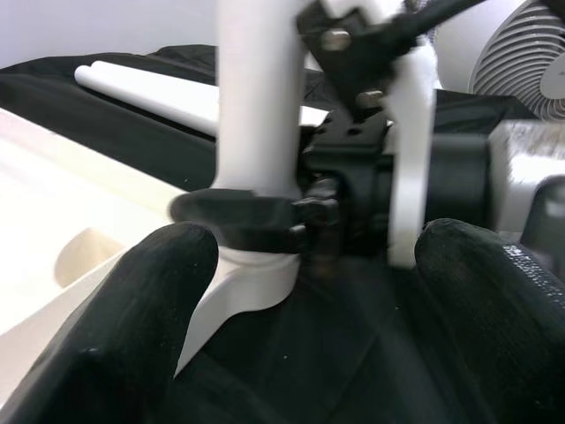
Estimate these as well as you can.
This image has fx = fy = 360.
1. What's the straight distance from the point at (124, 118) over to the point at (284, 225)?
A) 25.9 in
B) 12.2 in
B) 12.2 in
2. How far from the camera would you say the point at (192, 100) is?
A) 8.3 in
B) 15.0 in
B) 15.0 in
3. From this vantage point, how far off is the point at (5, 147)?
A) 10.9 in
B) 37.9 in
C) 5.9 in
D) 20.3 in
A) 10.9 in
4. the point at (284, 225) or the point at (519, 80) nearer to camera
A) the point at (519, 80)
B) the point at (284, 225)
B) the point at (284, 225)
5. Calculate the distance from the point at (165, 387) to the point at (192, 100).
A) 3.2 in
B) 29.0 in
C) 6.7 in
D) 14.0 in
D) 14.0 in
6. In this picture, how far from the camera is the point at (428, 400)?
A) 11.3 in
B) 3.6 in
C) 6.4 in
C) 6.4 in
